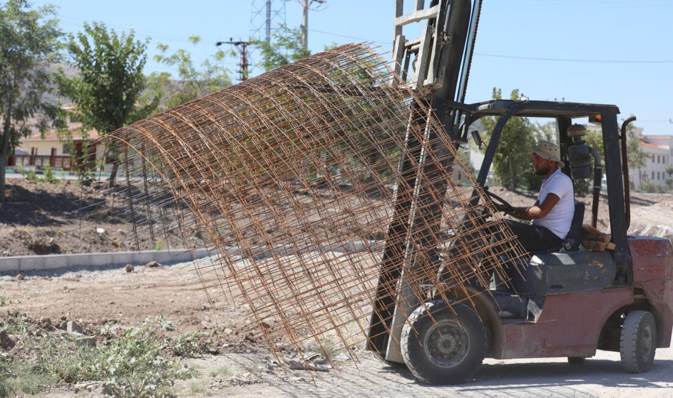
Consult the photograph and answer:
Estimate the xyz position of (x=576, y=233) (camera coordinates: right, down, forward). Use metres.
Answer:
(2.39, 0.34, 7.18)

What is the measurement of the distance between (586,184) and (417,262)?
24.2m

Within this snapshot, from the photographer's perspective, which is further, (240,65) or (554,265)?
(240,65)

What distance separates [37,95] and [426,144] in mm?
17559

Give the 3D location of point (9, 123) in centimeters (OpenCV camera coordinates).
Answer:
(-925, -214, 2042)

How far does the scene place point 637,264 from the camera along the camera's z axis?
739cm

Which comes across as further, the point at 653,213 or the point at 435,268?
the point at 653,213

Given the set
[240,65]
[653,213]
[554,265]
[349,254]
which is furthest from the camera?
[240,65]

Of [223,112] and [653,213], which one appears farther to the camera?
[653,213]

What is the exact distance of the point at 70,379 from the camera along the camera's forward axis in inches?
240

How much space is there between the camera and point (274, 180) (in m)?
5.88

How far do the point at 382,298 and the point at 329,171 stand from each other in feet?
3.88

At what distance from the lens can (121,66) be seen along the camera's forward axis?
72.6 ft

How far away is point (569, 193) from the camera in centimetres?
702

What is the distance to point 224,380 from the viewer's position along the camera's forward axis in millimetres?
6414

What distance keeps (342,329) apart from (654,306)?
11.8 ft

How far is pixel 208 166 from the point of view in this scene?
5887mm

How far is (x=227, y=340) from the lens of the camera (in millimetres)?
7855

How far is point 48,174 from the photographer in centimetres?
2359

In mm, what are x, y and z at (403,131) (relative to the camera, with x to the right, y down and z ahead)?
(670, -676, 7219)

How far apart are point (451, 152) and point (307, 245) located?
1.49m

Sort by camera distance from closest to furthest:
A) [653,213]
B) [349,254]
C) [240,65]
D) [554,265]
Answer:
[349,254], [554,265], [653,213], [240,65]

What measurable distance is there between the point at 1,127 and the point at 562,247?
61.3 ft
